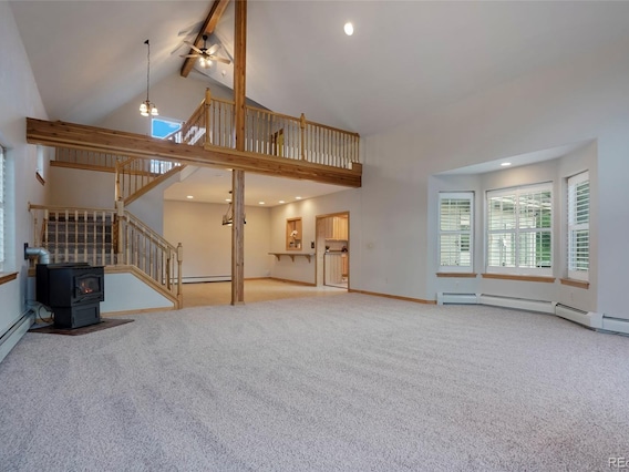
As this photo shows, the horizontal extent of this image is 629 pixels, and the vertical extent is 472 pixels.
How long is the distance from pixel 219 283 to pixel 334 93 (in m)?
6.72

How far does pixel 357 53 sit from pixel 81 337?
241 inches

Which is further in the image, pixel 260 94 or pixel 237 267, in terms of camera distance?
pixel 260 94

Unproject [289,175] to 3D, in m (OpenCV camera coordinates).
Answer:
(-0.51, -1.25, 7.20)

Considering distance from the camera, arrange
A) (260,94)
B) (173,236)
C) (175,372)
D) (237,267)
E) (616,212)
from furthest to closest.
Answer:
1. (173,236)
2. (260,94)
3. (237,267)
4. (616,212)
5. (175,372)

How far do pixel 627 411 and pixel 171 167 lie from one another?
335 inches

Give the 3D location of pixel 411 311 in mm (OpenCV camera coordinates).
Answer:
(1682, 1312, 5956)

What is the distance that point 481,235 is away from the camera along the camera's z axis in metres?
6.73

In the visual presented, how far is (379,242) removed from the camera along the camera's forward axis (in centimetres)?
783

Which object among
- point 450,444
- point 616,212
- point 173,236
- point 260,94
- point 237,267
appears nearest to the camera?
point 450,444

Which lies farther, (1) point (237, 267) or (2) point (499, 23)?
(1) point (237, 267)

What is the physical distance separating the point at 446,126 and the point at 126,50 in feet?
19.9

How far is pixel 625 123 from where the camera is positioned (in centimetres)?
435

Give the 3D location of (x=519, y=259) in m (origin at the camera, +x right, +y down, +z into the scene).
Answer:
(3.76, 0.44, 6.22)

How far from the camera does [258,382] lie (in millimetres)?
2833

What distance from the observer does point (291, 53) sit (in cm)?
723

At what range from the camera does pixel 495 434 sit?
2.02 meters

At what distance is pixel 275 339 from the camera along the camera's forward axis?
4186 millimetres

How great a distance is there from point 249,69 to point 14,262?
6386 mm

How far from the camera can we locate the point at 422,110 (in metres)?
6.77

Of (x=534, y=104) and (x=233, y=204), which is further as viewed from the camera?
(x=233, y=204)

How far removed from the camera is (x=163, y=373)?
307 centimetres

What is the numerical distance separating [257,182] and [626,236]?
649cm
